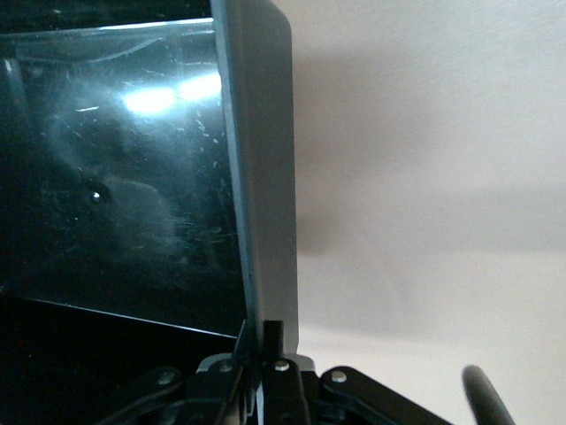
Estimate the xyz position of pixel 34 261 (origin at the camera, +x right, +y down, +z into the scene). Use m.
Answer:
(-0.234, 0.044, 0.316)

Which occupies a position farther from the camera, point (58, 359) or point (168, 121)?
point (58, 359)

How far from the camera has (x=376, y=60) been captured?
19.8 centimetres

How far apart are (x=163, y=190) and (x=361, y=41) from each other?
0.167 m

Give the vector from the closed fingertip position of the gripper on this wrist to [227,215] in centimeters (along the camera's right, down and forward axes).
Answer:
(-3.1, -5.9, 8.3)

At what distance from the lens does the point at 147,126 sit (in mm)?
235

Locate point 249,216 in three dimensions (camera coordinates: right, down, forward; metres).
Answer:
(-0.013, 0.001, 0.124)

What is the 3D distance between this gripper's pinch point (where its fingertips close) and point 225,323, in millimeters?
129

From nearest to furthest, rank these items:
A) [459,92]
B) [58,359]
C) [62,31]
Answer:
[459,92]
[62,31]
[58,359]

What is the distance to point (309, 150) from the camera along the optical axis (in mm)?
229

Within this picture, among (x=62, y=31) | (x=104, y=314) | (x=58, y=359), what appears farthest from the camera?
(x=104, y=314)

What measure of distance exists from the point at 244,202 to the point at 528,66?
0.565 ft

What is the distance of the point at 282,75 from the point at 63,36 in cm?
16.4

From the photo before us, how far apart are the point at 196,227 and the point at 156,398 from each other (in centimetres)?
16.6

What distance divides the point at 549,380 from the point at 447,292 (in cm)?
10.9

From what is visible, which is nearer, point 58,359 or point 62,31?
point 62,31

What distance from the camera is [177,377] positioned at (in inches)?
4.34

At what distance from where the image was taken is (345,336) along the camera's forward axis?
0.965ft

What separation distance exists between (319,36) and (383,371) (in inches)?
10.66

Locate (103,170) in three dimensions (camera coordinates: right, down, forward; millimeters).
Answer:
(-138, -33, 258)

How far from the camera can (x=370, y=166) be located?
22.5cm

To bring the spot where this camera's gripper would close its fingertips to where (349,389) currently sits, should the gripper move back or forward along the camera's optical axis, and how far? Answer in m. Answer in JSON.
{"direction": "back", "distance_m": 0.062}

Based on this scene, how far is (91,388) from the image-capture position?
0.808 feet

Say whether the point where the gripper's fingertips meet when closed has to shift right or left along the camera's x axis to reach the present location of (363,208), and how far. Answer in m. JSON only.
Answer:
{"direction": "right", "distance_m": 0.066}

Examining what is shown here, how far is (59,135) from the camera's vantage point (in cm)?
25.6

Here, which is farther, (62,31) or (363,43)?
(62,31)

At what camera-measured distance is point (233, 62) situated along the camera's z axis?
104 mm
